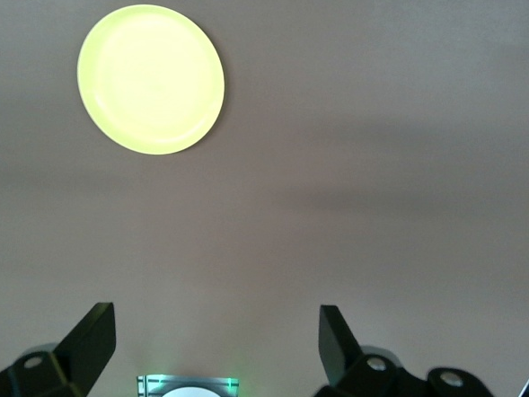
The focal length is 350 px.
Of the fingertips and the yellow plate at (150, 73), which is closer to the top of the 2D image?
The yellow plate at (150, 73) is nearer the top of the 2D image than the fingertips.

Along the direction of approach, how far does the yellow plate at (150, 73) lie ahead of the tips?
About 0.313 m along the axis.

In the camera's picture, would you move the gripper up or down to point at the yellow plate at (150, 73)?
That's a move up.

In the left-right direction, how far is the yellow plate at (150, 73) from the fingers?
0.109 m left, roughly.

